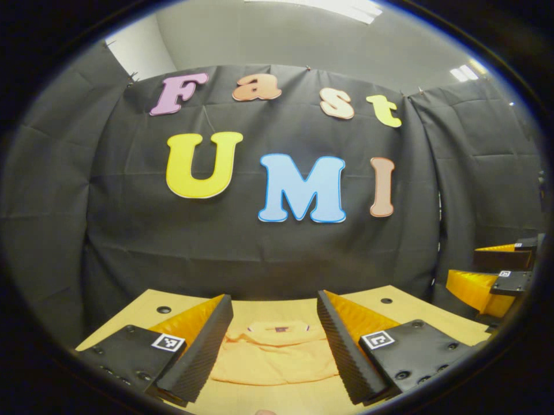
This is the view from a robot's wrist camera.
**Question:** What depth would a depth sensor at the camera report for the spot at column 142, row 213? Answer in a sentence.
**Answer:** The distance between the camera and the spot at column 142, row 213 comes out to 69.6 centimeters.

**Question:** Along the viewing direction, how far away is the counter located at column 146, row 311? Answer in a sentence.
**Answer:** The photo places the counter located at column 146, row 311 at a depth of 43.9 centimeters.

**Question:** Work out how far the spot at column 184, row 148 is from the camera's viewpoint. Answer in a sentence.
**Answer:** By my estimate, the spot at column 184, row 148 is 75.9 centimeters from the camera.

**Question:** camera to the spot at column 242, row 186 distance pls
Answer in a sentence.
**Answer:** In this image, the depth of the spot at column 242, row 186 is roughly 79.0 centimeters.

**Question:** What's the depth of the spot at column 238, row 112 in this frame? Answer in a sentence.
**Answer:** The camera is separated from the spot at column 238, row 112 by 82.1 centimeters.

